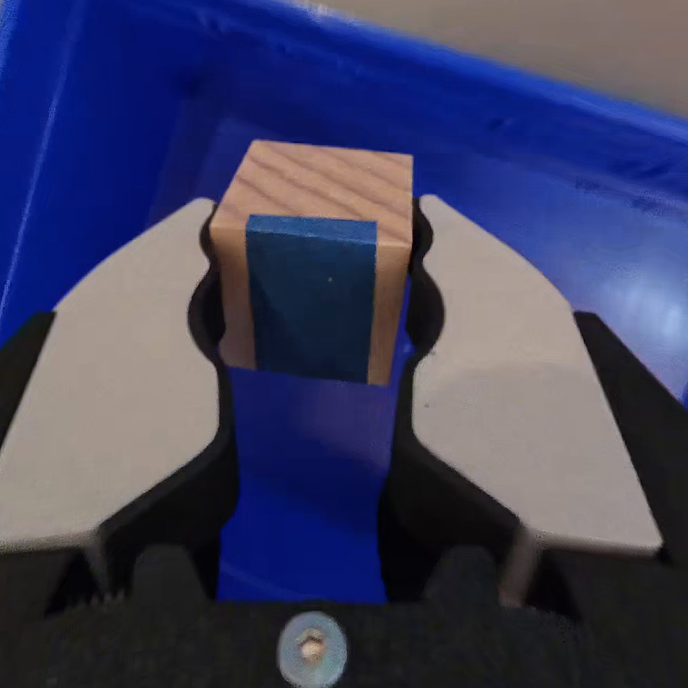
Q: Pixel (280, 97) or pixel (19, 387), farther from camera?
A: pixel (280, 97)
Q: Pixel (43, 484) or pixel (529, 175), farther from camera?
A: pixel (529, 175)
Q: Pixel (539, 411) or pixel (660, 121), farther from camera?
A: pixel (660, 121)
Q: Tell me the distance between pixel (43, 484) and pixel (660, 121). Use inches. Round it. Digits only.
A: 6
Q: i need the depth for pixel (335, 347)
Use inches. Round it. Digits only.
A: 5
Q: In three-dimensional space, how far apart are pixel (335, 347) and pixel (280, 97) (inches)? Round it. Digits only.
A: 6
